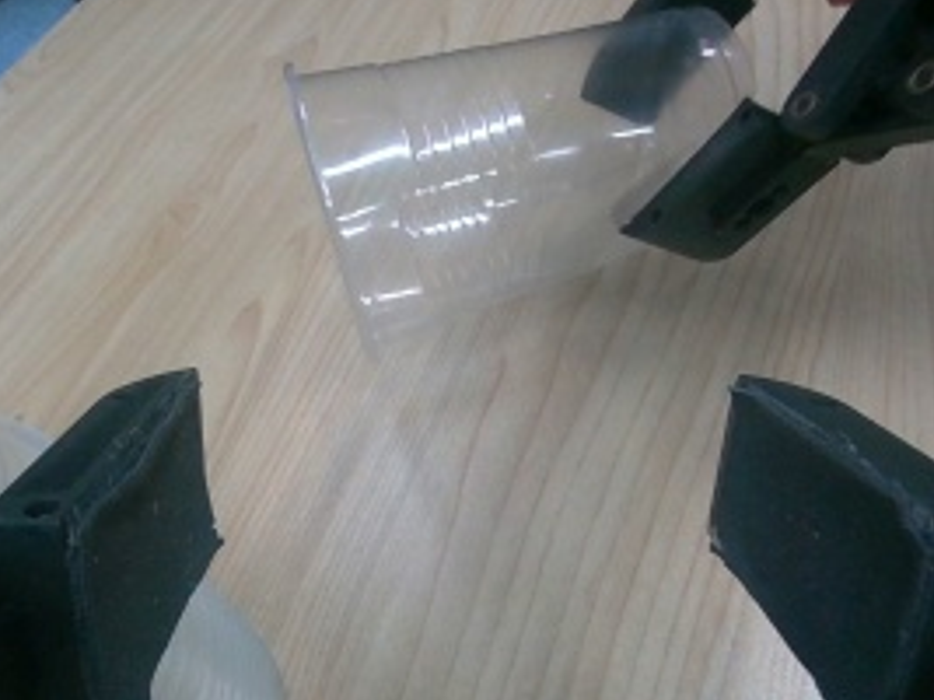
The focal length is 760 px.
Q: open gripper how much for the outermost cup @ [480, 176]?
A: I'd put it at 5.3cm.
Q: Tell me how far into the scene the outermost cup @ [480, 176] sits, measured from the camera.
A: The depth is 16.8cm.
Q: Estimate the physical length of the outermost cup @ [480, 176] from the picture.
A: close to 9.7cm
